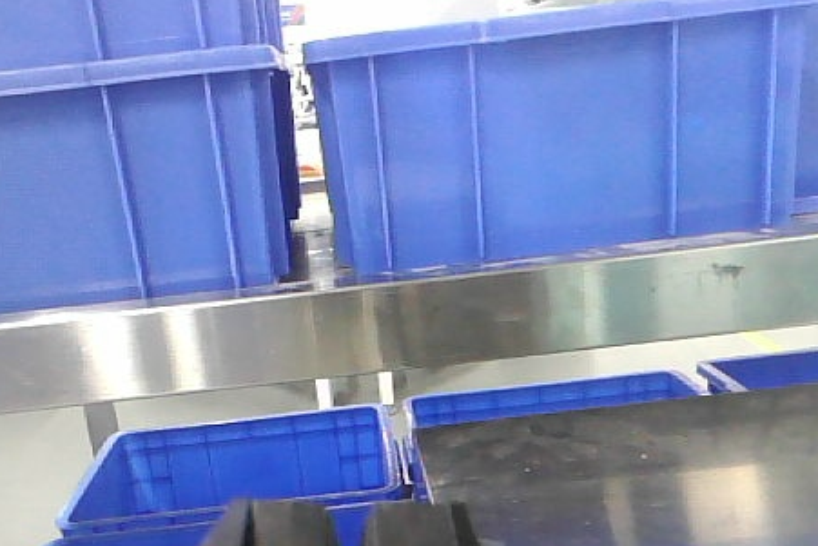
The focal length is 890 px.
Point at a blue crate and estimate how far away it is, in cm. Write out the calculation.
Position in the image: (550, 131)
Edges: (325, 162), (796, 100)
Size in the image = sqrt((796 - 325)**2 + (162 - 100)**2) = 475 px
Physical size ~ 32.4 cm
Distance from the camera = focal length * physical size / size in the image = 890 * 32.4 / 475 = 60.7 cm
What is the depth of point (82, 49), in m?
0.574
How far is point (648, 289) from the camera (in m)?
0.579
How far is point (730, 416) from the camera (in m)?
0.575
